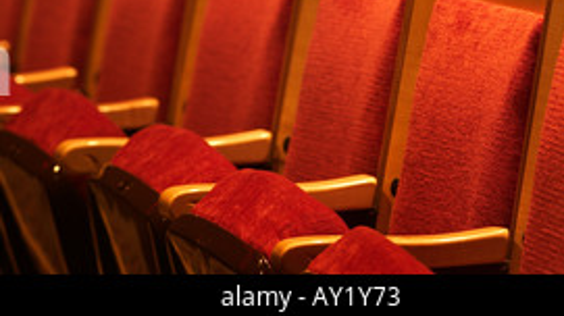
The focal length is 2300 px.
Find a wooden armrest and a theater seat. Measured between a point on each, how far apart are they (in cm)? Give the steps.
Wooden armrest: pixel (415, 246), depth ≈ 398.7 cm
Theater seat: pixel (213, 73), depth ≈ 501.8 cm
Offset in the image plane ≈ 43.7 cm
Depth offset = 501.8 - 398.7 = 103.1 cm
Straight-line distance = √(offset in the image plane² + depth offset²) = √(43.7² + 103.1²) = 112.0 cm
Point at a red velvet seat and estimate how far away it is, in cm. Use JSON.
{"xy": [321, 96], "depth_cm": 462.3}
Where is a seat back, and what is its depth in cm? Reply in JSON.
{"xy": [469, 84], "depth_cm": 422.6}
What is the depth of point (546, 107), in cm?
402.2
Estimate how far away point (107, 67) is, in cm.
543.2
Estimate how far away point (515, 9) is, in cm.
424.5
